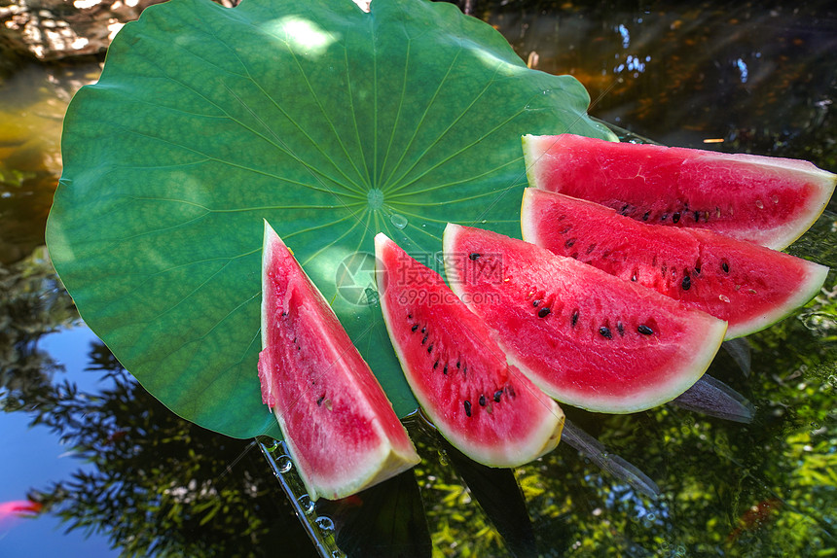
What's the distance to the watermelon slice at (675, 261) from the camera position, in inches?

Around 17.9 inches.

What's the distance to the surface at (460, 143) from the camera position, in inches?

Around 21.0 inches.

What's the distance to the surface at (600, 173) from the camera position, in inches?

Around 20.1 inches.

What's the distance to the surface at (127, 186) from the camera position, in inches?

Around 17.9 inches.

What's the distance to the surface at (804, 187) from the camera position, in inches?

Around 18.3 inches.

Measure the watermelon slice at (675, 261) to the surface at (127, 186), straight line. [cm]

Estimated: 35.2 centimeters.

